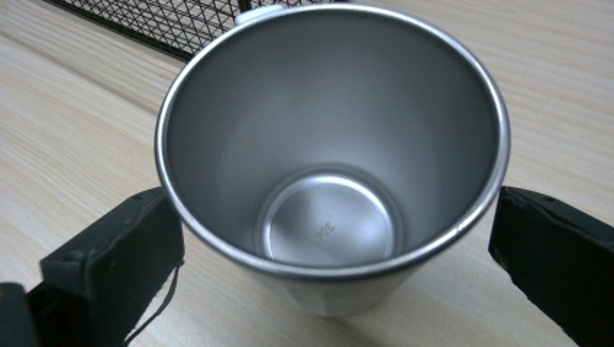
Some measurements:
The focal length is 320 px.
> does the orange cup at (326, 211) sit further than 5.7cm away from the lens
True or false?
This image doesn't seem to have an orange cup in it.
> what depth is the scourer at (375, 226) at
The camera can't see the scourer from here.
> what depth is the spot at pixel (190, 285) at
16.1cm
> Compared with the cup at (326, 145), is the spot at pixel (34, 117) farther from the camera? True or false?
True
